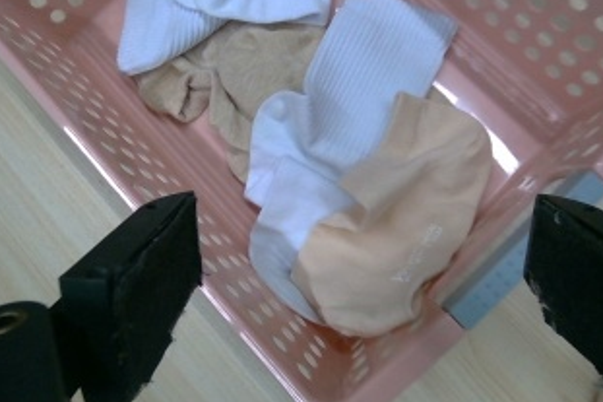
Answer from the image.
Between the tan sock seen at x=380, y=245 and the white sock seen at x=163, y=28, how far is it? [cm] Approx. 18.4 centimetres
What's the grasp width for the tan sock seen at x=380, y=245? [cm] Approx. 6.7 centimetres
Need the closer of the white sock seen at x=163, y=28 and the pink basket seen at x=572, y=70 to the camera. The pink basket
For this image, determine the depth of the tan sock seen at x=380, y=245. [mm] Approx. 225 millimetres
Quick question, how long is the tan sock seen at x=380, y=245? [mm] Approx. 138 millimetres
